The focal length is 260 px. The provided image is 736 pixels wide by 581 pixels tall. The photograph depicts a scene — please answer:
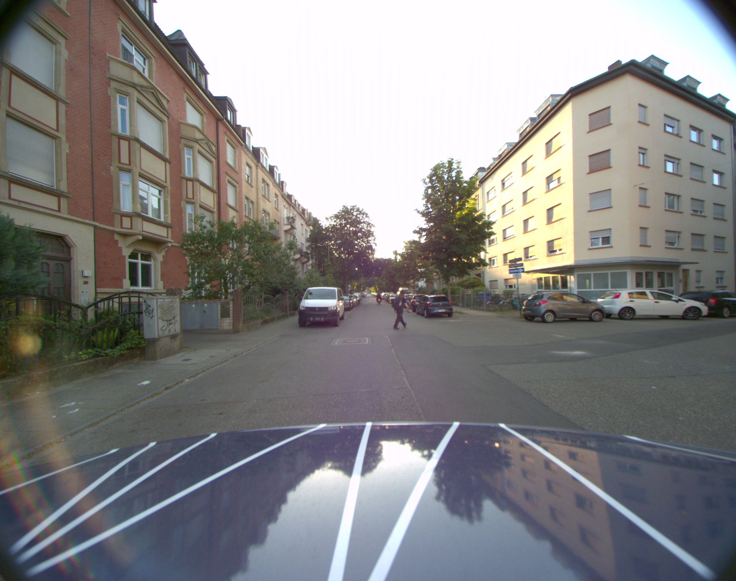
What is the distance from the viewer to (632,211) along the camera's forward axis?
17.5 m

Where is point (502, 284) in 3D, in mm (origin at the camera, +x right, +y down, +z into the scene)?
(15580, -1053, 30309)

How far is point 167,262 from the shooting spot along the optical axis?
576 inches

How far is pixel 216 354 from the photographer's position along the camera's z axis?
738 cm

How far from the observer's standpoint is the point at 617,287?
18035 mm

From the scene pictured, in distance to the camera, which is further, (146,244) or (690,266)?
(690,266)

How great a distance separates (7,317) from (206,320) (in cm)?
667

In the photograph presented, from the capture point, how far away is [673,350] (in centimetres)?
696

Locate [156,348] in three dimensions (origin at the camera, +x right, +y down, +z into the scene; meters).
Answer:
(-4.99, 1.30, 6.06)

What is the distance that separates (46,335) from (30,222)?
7988 millimetres

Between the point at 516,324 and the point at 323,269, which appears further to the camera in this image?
the point at 323,269

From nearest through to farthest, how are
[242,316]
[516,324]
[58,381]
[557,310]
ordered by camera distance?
[58,381], [242,316], [557,310], [516,324]

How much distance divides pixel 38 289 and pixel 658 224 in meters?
30.3

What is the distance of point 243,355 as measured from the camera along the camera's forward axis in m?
7.34

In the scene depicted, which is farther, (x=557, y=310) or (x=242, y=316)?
(x=557, y=310)

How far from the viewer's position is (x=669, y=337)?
27.9 feet

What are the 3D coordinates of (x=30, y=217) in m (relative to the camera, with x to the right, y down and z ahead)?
(-11.32, -2.53, 8.63)

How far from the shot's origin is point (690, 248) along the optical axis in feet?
67.2

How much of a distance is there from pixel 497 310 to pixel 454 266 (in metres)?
5.28

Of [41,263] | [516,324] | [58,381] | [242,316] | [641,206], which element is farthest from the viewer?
[641,206]

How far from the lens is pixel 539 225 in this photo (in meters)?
23.4

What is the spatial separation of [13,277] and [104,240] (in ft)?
31.9

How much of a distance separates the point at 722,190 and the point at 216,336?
130 feet
